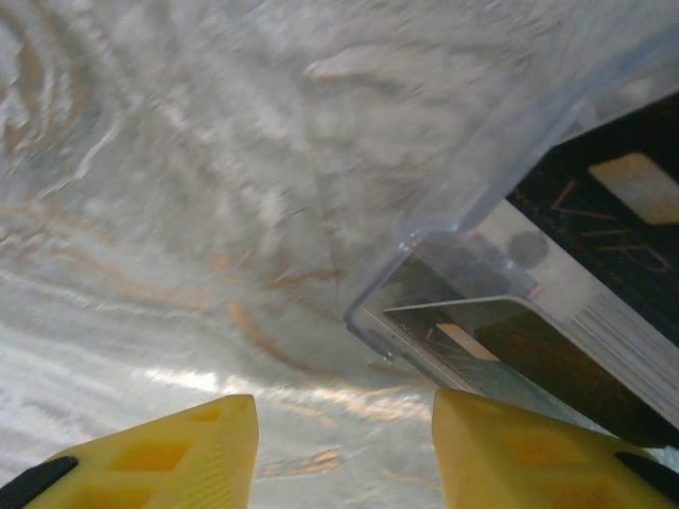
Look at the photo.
the thin dark credit cards near [573, 371] z-depth: 8 centimetres.
alignment offset from the gripper's centerline to the thin dark credit cards near [573, 371]: Right by 4 centimetres and up by 2 centimetres.
